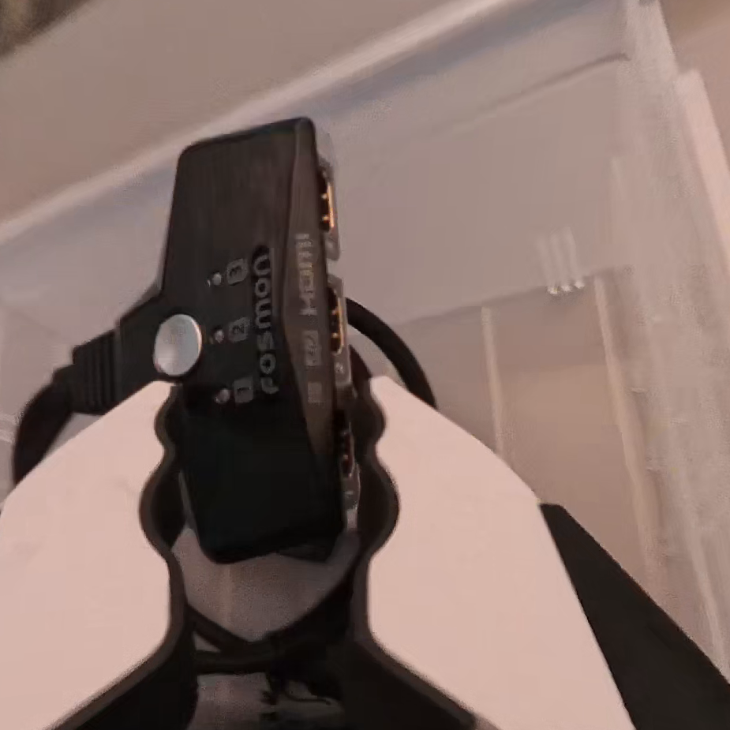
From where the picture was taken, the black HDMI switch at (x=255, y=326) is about 0.13 metres away.
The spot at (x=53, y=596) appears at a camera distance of 0.07 metres.
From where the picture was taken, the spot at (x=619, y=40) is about 0.15 metres away.
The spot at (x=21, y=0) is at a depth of 2.14 metres.
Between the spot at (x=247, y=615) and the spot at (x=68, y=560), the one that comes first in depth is the spot at (x=68, y=560).
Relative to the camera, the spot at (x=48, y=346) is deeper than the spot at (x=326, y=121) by 0.06 metres.
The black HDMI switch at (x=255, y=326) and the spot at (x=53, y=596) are 0.07 metres apart.
